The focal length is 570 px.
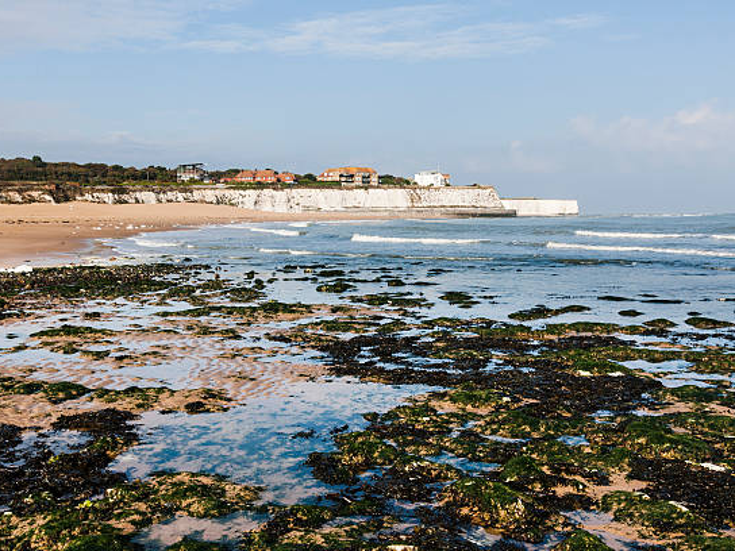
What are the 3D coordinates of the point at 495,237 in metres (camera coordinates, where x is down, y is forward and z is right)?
(-4.11, 61.01, 13.63)

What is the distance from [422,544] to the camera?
473 cm

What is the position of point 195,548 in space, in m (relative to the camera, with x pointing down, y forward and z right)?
(2.24, 4.61, -1.41)

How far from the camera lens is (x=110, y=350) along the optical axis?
37.7 feet

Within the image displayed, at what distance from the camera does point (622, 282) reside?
2387 centimetres

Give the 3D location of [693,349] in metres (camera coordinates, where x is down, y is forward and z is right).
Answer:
(1.55, 12.08, 6.84)

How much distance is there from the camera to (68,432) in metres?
7.16

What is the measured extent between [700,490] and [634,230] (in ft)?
248

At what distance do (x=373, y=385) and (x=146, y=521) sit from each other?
4832 mm

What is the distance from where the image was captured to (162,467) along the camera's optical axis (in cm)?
618

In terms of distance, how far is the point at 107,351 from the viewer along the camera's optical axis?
11341mm

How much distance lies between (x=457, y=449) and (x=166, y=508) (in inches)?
132

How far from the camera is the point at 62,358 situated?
1081 cm

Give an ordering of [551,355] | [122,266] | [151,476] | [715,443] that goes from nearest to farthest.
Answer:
[151,476] < [715,443] < [551,355] < [122,266]

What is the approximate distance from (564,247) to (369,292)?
96.1ft

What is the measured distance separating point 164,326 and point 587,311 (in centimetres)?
1183

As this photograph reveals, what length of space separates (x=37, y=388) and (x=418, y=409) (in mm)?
5987

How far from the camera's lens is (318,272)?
26807 millimetres

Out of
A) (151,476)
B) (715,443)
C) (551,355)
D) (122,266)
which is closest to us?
(151,476)

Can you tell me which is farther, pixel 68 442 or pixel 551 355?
pixel 551 355

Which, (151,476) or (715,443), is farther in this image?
(715,443)

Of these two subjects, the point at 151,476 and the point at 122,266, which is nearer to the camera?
the point at 151,476

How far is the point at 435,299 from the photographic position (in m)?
19.1
